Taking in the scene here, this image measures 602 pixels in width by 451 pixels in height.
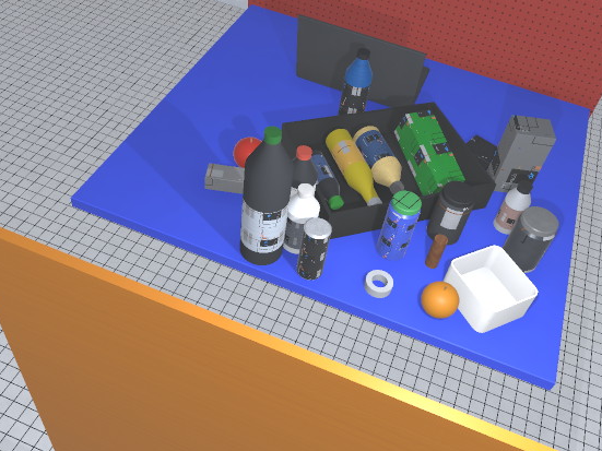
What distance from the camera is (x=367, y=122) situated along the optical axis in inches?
61.40

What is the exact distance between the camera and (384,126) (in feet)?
5.210

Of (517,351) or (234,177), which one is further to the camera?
(234,177)

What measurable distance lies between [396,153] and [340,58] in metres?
0.283

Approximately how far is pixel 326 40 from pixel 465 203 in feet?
1.888

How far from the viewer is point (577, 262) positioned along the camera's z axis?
2.622 metres

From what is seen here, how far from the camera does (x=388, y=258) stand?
4.345ft

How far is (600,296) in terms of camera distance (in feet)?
8.251

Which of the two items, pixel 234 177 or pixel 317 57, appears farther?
pixel 317 57

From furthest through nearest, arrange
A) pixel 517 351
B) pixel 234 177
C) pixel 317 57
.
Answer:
pixel 317 57, pixel 234 177, pixel 517 351

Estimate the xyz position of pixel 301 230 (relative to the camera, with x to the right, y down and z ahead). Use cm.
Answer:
(0.0, 1.1, 126.5)

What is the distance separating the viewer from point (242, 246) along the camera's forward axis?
1282 mm

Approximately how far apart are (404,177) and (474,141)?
22.2 centimetres

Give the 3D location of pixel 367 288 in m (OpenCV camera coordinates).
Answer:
(0.131, 0.125, 1.266)

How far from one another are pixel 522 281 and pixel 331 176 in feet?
1.490

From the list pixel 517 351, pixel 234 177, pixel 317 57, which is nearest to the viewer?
pixel 517 351

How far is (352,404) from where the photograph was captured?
0.989 meters

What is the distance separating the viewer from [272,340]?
0.973 metres

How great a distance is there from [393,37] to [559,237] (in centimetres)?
77.4

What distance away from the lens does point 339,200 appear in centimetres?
137.9

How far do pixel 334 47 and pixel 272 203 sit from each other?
60.5 centimetres

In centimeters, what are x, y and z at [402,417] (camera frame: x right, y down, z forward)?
(15.2, 28.8, 96.0)
